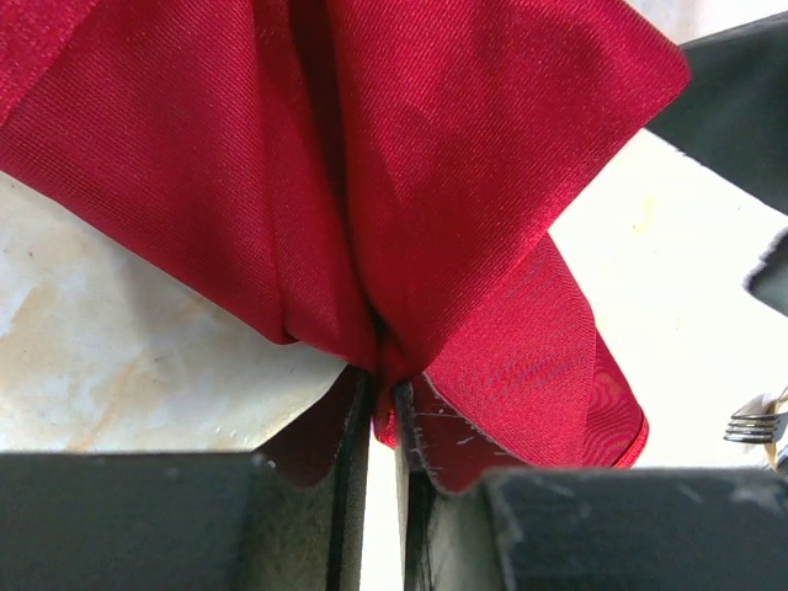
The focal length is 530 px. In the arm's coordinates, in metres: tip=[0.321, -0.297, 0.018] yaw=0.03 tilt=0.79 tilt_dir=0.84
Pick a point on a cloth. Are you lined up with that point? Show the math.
Cloth: at (334, 153)
Spot straight below the gripper: (369, 357)
Gap right in the image ≈ -0.017 m
Gap up in the image ≈ 0.059 m
Image right, in the arm's axes = (cos(yaw), sin(yaw)) = (cos(0.03), sin(0.03)) = (1.000, 0.030)
Image up, in the arm's axes = (-sin(yaw), cos(yaw)) = (-0.030, 1.000)
Move = gap right × image right + gap up × image up = -0.017 × (1.000, 0.030) + 0.059 × (-0.030, 1.000) = (-0.019, 0.058) m
New position = tip + move = (0.321, -0.297) + (-0.019, 0.058) = (0.302, -0.239) m
Distance to move = √((-0.019)² + 0.058²) = 0.061 m
Lined up (within 0.02 m)? 0.061 ≥ 0.02, so no
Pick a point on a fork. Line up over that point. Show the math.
Fork: at (750, 427)
Spot straight below the gripper: (369, 357)
Gap right in the image ≈ 0.318 m
Gap up in the image ≈ -0.140 m
Image right, in the arm's axes = (cos(yaw), sin(yaw)) = (cos(0.03), sin(0.03)) = (1.000, 0.030)
Image up, in the arm's axes = (-sin(yaw), cos(yaw)) = (-0.030, 1.000)
Move = gap right × image right + gap up × image up = 0.318 × (1.000, 0.030) + (-0.140) × (-0.030, 1.000) = (0.322, -0.130) m
New position = tip + move = (0.321, -0.297) + (0.322, -0.130) = (0.643, -0.427) m
Distance to move = √(0.322² + (-0.130)²) = 0.347 m
Lined up before moving (within 0.02 m)? 0.347 ≥ 0.02, so no
